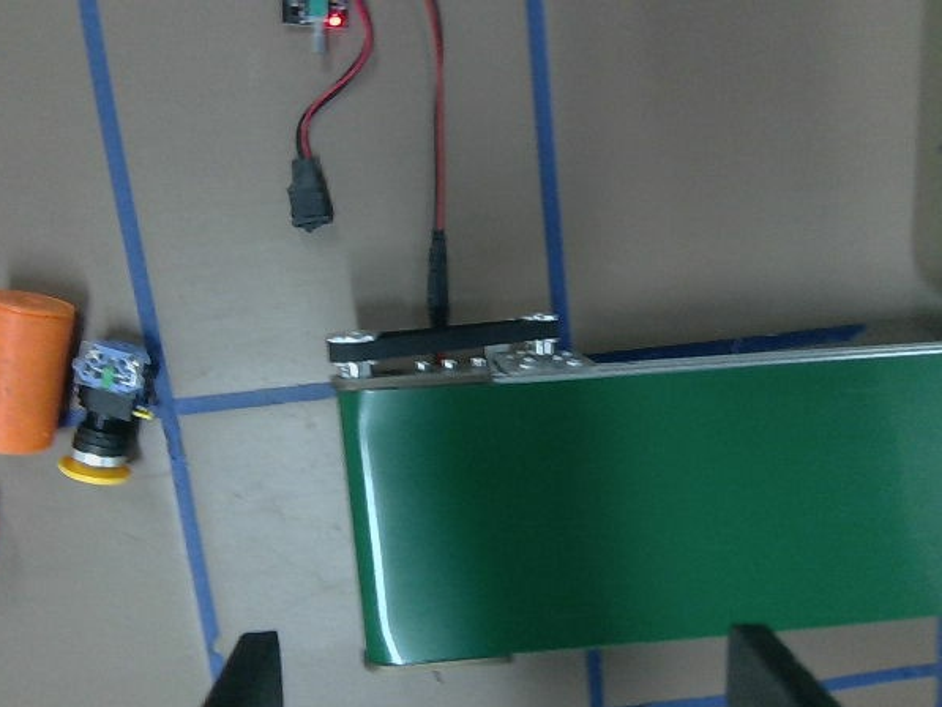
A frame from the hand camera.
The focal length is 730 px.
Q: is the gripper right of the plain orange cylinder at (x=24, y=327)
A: yes
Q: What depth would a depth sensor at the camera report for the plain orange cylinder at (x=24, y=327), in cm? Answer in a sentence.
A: Seen from the camera, the plain orange cylinder at (x=24, y=327) lies at a depth of 38.3 cm.
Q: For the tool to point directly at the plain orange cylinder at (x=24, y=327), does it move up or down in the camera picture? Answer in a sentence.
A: From the wrist cam's viewpoint, getting the tool on the plain orange cylinder at (x=24, y=327) means going up.
